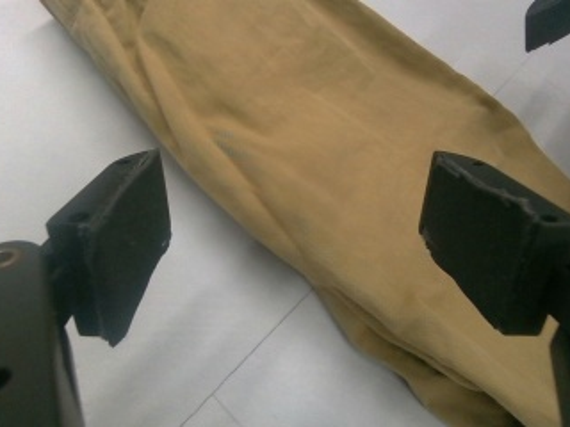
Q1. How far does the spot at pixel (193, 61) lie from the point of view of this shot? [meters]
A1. About 0.164 meters.

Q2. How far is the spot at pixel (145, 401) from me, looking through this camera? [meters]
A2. It's roughly 0.132 meters from the lens.

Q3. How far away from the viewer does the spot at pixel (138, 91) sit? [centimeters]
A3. 16.1 centimeters from the camera.

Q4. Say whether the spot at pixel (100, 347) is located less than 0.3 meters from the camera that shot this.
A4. Yes.

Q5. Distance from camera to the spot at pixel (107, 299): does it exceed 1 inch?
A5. Yes.

